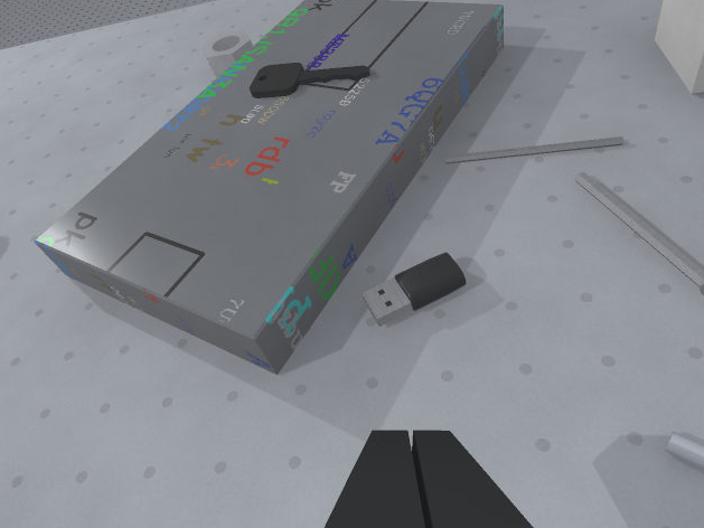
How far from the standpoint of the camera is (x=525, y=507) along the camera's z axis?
128mm

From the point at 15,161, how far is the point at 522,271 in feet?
0.891

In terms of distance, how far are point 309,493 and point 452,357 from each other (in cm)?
5.5

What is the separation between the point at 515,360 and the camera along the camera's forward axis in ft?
0.501

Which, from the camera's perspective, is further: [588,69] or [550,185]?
[588,69]

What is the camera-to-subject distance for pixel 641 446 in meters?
0.131

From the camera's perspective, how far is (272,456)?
0.150 metres

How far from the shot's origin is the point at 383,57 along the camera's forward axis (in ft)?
0.771

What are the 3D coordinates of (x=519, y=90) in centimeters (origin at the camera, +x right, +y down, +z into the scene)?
(7.4, -7.6, 23.5)

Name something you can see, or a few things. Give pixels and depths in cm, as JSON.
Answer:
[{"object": "nut", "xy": [226, 56], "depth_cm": 29.0}, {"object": "plug", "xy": [414, 289], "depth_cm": 16.6}, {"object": "box", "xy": [279, 173], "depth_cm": 19.7}, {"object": "hex key", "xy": [646, 233], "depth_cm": 16.7}]

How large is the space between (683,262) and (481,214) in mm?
64

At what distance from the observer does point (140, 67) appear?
334 millimetres

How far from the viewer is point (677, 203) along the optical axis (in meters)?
0.177

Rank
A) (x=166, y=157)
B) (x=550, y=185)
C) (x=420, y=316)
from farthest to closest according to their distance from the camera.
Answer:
(x=166, y=157) > (x=550, y=185) > (x=420, y=316)

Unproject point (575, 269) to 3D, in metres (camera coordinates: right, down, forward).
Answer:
(0.070, 0.002, 0.169)

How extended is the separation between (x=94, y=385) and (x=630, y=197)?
192mm

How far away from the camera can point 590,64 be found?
0.236 meters

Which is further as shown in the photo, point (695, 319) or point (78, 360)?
point (78, 360)
